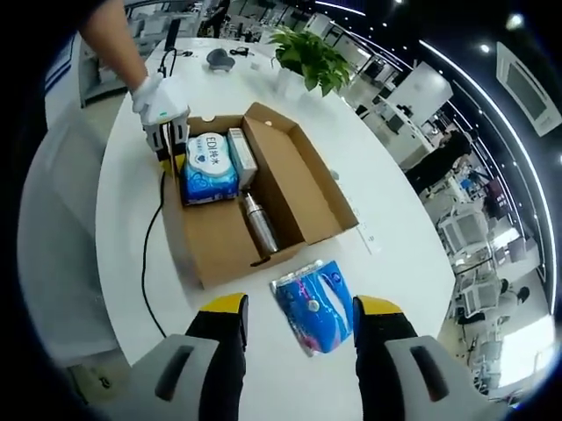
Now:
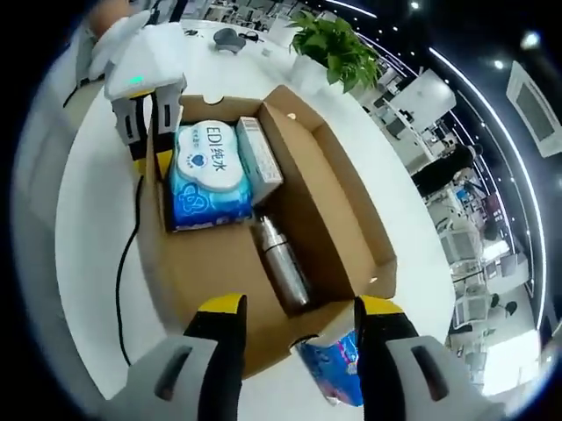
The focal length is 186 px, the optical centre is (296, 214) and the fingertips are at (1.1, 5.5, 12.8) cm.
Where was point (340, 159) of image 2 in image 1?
[308, 150]
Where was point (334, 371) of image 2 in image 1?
[300, 311]
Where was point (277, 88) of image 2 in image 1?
[252, 104]
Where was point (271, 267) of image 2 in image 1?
[252, 226]
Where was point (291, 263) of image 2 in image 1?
[265, 222]
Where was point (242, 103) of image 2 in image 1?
[229, 118]
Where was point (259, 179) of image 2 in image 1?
[241, 168]
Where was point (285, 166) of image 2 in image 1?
[259, 158]
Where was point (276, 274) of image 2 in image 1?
[255, 231]
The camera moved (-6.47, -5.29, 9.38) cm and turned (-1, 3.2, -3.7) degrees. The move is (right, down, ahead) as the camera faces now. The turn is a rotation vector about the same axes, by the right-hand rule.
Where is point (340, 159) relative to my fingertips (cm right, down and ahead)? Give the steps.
In image 1: (308, 150)
Lens distortion: small
Corrected for the turn = (308, 150) rotated by (1, -3.2, 3.7) degrees = (302, 147)
Parallax in x = 302 - 340 = -38 px
Pixels from centre = 302 - 296 = 6 px
Depth = (focal length × move right - pixels from centre × move ahead) / parallax = (186 × (-6.47) - 6 × 9.38) / (-38) = (-1203.42 - 56.28) / (-38) = -1259.7 / (-38) = 33.1 cm
Right of the camera ≈ 8.3 cm
Down from the camera ≈ -10.4 cm
Offset = (right, down, depth) - fingertips = (8.3, -10.4, 33.1) - (1.1, 5.5, 12.8) = (7.2, -15.9, 20.3) cm
Between the fingers? no
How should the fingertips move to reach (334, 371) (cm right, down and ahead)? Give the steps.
In image 1: (300, 311)
Lens distortion: too large to triangulate
Depth ≈ 16.2 cm
Right of the camera ≈ 4.6 cm
Down from the camera ≈ 19.2 cm
Offset = (right, down, depth) - fingertips = (4.6, 19.2, 16.2) - (1.1, 5.5, 12.8) = (3.5, 13.7, 3.4) cm
Between the fingers? no
